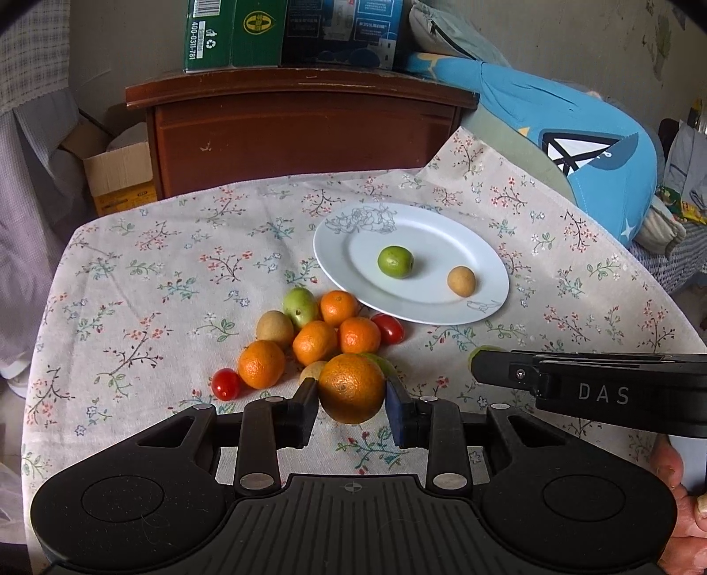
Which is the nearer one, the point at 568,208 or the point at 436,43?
the point at 568,208

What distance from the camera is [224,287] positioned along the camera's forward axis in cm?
27.4

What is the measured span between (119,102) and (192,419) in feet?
2.630

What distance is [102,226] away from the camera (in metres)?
0.306

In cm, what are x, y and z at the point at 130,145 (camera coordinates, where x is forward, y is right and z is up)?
(38.0, -34.8, 24.8)

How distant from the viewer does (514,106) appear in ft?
1.171

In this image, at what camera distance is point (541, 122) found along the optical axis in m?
0.327

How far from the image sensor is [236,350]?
0.230 m

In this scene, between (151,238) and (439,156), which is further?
(439,156)

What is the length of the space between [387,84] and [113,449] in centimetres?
44.6

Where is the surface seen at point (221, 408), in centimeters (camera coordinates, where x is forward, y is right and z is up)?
(19.1, -8.5, -6.6)

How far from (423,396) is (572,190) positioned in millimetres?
311

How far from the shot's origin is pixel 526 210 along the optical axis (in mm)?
385

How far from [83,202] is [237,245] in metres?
0.357

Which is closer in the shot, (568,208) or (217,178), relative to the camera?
(568,208)

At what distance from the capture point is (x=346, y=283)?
27.5cm

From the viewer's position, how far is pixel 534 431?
3.11 inches

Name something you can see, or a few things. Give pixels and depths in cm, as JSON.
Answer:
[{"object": "tan longan", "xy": [274, 326], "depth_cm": 22.2}, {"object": "floral tablecloth", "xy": [154, 283], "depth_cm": 26.6}, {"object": "brown wooden cabinet", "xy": [300, 133], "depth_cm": 37.8}, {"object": "pale green fruit", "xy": [300, 307], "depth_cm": 24.0}, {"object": "white plate", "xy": [441, 231], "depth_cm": 37.5}, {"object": "green carton", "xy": [235, 35], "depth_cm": 25.0}]
